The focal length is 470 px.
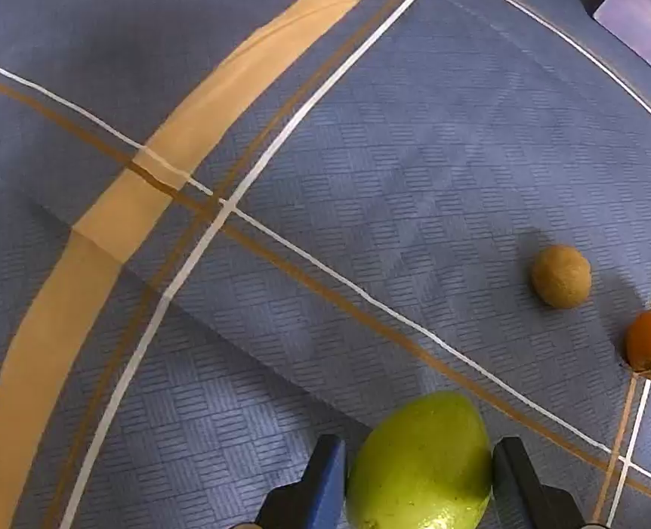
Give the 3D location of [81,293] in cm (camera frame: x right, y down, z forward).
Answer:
(-8.7, 0.7, 14.8)

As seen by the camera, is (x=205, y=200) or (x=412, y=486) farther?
(x=205, y=200)

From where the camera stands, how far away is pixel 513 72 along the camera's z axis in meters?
0.22

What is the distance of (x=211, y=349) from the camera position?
0.492ft

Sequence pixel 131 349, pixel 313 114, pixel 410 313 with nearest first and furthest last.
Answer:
pixel 131 349 → pixel 410 313 → pixel 313 114

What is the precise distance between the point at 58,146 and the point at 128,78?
41 millimetres

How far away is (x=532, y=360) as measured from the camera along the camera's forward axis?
0.17 metres

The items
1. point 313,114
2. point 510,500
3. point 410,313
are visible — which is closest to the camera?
point 510,500

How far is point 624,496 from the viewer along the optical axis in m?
0.15

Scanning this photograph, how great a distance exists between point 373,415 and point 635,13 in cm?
33.6

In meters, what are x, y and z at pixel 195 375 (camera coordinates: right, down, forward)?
(-0.044, 0.035, 0.146)

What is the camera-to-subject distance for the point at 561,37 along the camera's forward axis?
249 mm

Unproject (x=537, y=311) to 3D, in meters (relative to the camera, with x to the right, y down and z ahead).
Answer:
(0.087, 0.019, 0.177)

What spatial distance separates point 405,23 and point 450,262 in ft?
0.44

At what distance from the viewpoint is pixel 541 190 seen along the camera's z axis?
19.8 cm

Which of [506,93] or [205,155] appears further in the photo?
[506,93]

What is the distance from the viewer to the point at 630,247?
0.20m

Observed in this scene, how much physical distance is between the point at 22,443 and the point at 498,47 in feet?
0.94

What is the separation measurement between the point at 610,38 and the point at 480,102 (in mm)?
172

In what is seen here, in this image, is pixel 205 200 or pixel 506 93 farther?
pixel 506 93

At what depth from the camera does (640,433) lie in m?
0.17

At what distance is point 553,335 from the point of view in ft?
0.57

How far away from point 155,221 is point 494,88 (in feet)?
0.56
